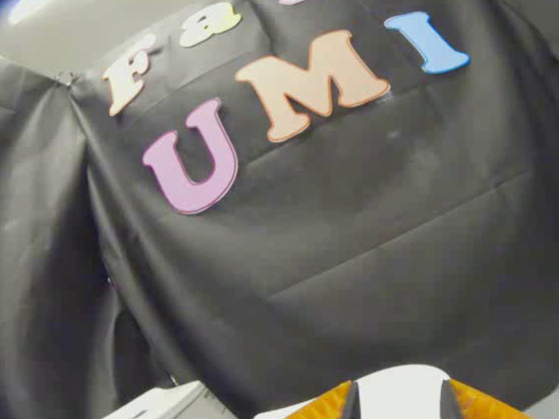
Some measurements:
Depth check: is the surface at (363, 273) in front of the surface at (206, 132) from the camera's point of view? Yes.
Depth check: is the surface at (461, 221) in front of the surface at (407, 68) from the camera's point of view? Yes.
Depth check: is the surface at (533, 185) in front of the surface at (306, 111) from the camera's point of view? Yes.
